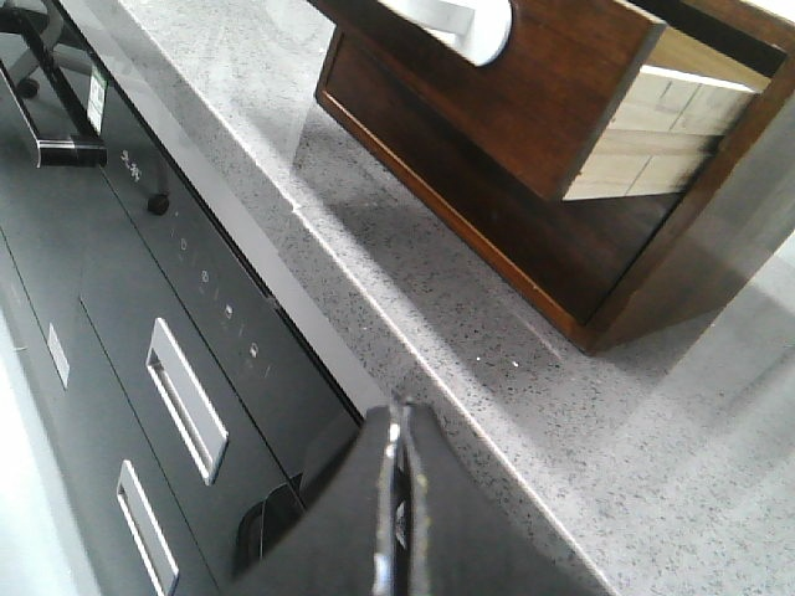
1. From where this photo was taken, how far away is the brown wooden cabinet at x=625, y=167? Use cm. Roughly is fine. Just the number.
28
